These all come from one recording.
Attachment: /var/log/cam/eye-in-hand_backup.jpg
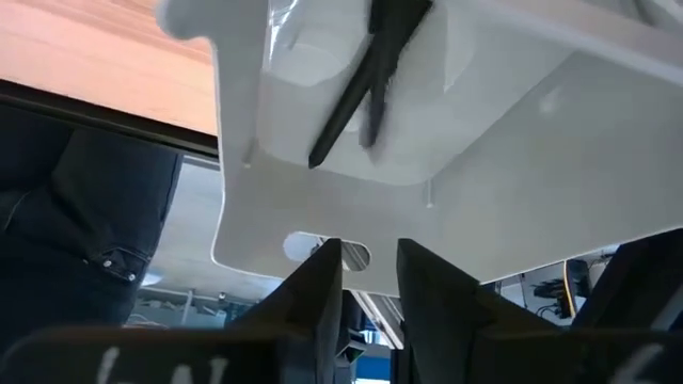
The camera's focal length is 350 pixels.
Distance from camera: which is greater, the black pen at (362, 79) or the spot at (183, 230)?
The spot at (183, 230)
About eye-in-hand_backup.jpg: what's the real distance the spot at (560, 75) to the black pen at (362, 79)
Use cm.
8.3 centimeters
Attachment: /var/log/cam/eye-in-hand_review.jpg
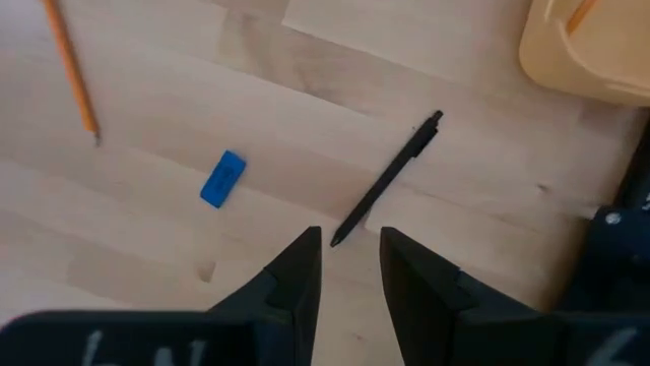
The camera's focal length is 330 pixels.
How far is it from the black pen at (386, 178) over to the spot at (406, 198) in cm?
2.6 centimeters
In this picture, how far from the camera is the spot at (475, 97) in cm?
27.4 centimeters
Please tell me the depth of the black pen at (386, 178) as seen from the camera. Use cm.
27.9 centimeters
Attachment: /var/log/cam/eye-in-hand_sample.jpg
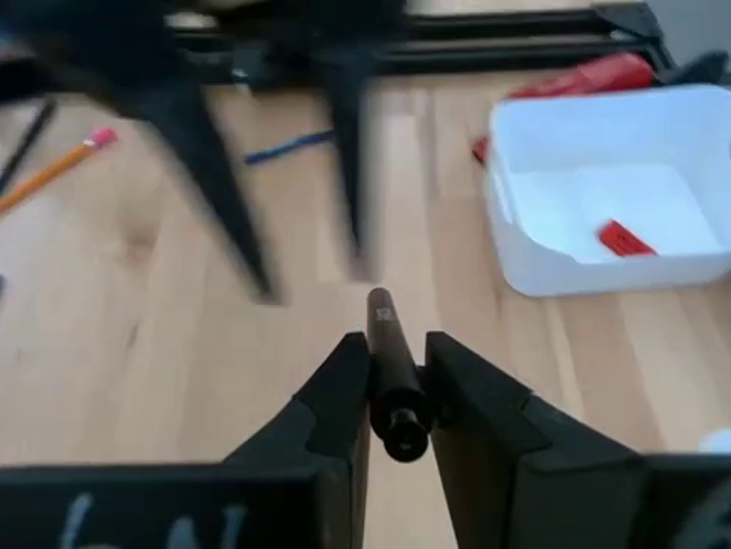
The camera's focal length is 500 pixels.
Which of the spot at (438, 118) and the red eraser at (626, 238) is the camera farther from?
The spot at (438, 118)
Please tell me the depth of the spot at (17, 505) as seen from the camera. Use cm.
3.4 centimeters
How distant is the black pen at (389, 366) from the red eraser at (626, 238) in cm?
37.5 centimeters
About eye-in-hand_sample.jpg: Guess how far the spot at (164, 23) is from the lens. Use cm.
10.5 centimeters
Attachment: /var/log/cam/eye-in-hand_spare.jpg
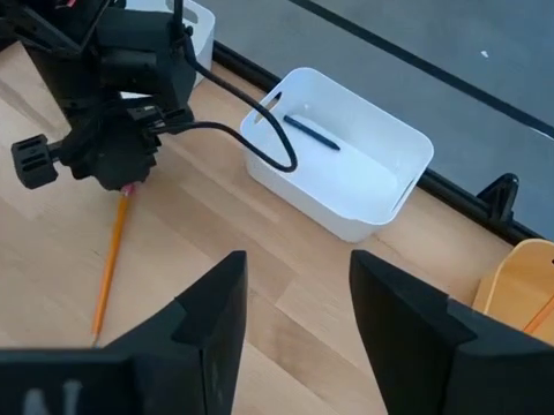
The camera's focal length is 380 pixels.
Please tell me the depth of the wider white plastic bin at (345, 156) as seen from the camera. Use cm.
50.7 centimeters
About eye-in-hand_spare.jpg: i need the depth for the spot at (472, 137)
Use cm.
159.8 centimeters
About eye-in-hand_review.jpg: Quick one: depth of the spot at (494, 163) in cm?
27.8 centimeters
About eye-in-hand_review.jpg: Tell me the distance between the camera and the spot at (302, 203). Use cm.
29.1 centimeters
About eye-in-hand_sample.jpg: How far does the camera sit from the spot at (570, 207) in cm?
42.8 centimeters
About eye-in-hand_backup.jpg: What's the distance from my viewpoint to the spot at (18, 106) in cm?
22.1 centimeters
